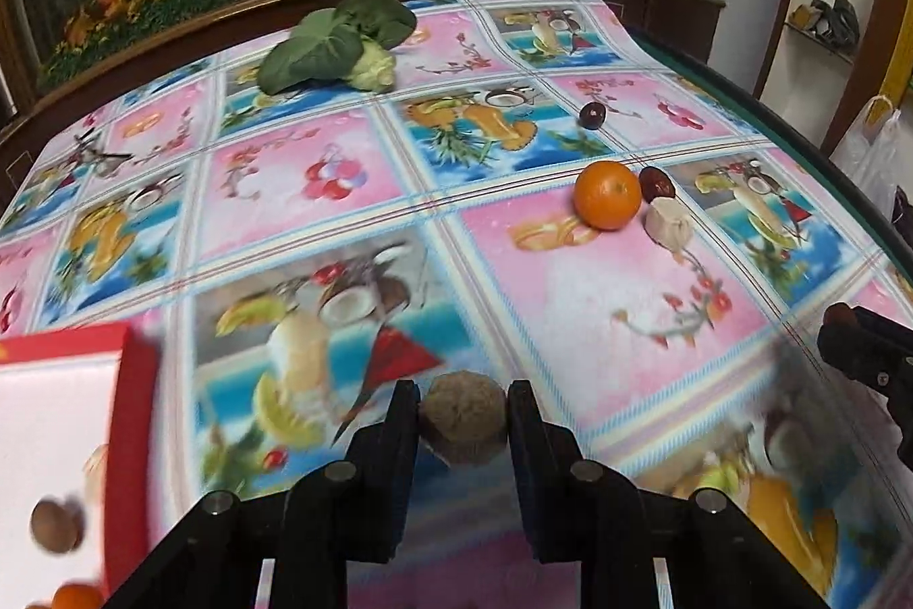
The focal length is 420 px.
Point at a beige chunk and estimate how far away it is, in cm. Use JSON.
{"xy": [461, 414], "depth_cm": 11.0}
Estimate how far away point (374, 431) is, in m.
0.093
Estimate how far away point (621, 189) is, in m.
0.182
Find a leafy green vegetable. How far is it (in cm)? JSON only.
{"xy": [323, 48], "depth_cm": 28.0}
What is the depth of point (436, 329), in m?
0.165
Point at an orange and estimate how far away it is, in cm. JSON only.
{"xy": [608, 188], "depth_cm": 18.3}
